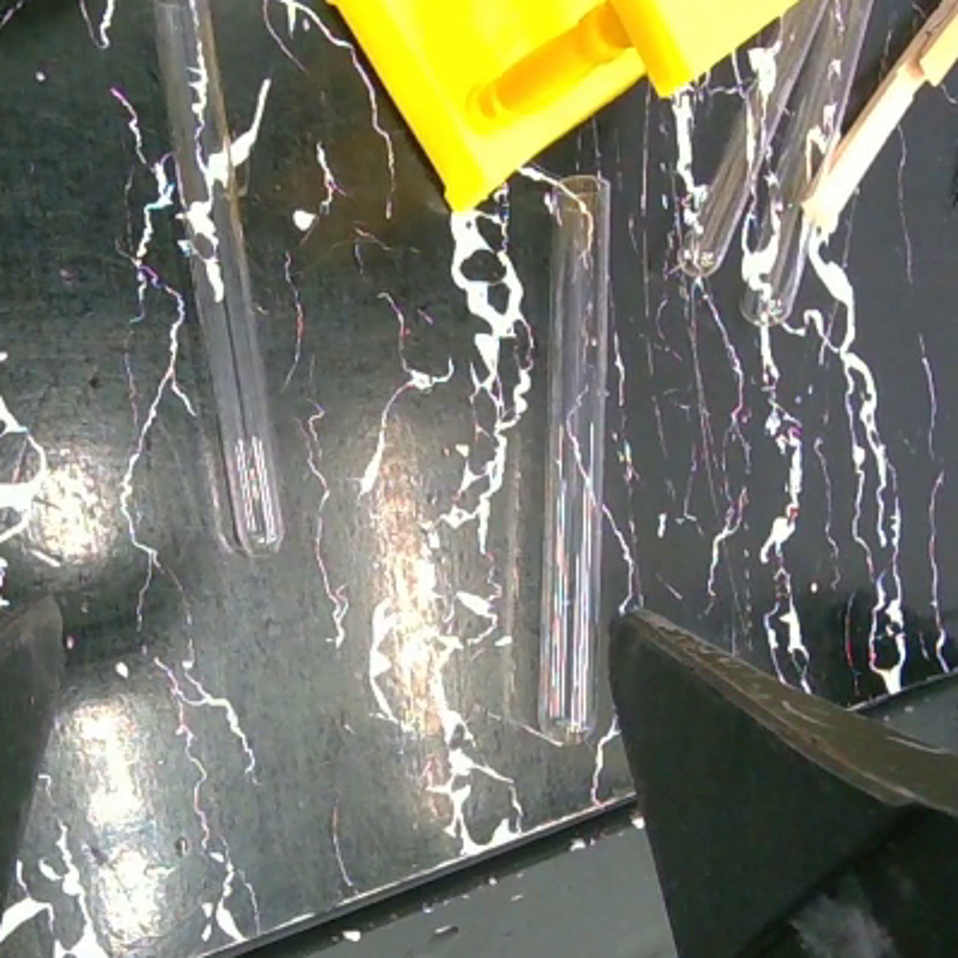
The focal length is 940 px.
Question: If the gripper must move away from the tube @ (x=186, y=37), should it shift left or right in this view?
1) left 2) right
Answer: 2

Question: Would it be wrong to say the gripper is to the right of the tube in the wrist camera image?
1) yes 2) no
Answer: 2

